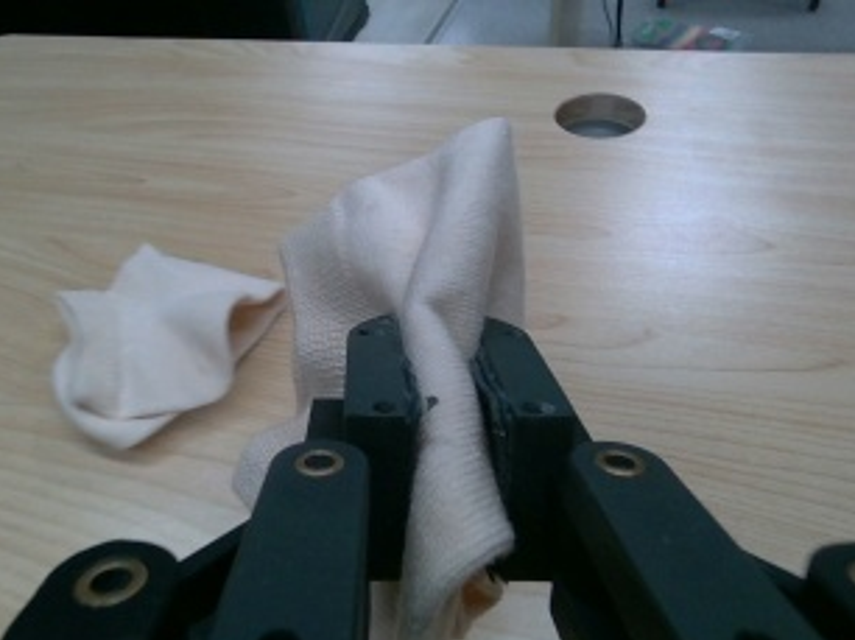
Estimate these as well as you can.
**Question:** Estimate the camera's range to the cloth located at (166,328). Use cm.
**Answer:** Roughly 24.8cm.

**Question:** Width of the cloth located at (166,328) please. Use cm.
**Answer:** About 9.1cm, judging by the image.

